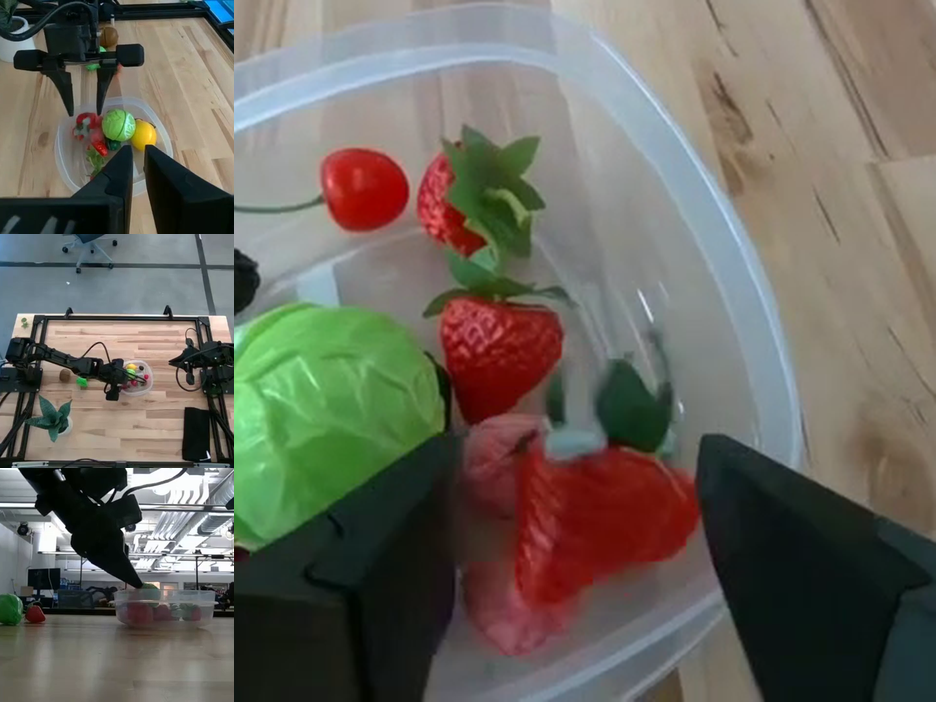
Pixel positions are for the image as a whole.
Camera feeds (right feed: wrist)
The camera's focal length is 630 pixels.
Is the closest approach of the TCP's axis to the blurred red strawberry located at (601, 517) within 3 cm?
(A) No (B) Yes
(B) Yes

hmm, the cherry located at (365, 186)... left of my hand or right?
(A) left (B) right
(A) left

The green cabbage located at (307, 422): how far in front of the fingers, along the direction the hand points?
0.7 cm.

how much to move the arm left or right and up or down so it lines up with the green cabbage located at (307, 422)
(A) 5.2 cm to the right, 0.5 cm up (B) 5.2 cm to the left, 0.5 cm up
(B) 5.2 cm to the left, 0.5 cm up

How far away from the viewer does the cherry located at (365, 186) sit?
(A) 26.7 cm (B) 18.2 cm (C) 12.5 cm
(B) 18.2 cm

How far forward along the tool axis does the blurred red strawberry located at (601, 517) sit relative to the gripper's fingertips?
1.1 cm.

